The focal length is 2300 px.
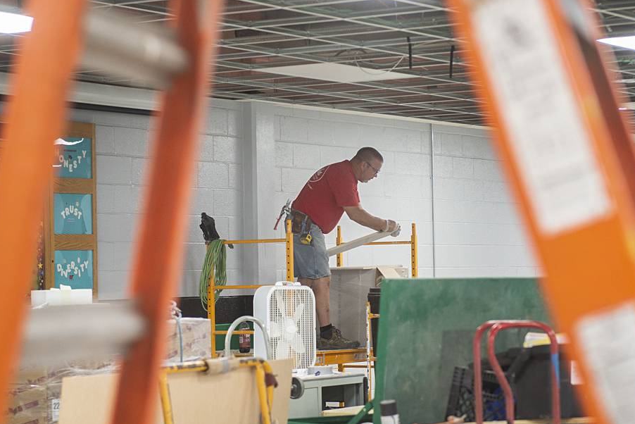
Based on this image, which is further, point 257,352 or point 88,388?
point 257,352

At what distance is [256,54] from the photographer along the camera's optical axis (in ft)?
61.4

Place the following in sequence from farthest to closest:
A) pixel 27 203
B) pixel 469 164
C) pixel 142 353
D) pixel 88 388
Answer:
1. pixel 469 164
2. pixel 88 388
3. pixel 142 353
4. pixel 27 203

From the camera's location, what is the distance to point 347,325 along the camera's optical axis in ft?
65.8

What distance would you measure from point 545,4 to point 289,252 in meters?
16.9

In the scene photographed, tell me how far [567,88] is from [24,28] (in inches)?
558

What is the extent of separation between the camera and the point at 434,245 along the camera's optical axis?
86.7 feet

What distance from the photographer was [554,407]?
6364mm

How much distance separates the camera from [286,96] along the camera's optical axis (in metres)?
22.7

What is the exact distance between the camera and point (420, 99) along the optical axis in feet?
78.0

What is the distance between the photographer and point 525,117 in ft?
5.27

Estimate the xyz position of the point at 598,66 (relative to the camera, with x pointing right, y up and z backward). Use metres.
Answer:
(0.21, 0.11, -1.69)

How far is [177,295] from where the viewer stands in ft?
68.9

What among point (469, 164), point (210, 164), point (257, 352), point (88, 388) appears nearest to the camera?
point (88, 388)

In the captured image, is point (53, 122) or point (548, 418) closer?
point (53, 122)

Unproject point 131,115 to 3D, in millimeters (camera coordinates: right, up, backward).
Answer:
(-1665, 859, -20576)

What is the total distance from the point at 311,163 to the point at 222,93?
1995mm

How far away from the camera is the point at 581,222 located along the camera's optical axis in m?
1.55

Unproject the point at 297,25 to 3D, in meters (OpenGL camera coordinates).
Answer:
(-0.14, 1.34, -16.52)

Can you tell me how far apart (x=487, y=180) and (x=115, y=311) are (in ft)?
85.9

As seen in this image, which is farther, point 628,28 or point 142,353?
point 628,28

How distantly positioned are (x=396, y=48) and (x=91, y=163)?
3.07m

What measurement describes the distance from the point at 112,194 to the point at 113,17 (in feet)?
60.1
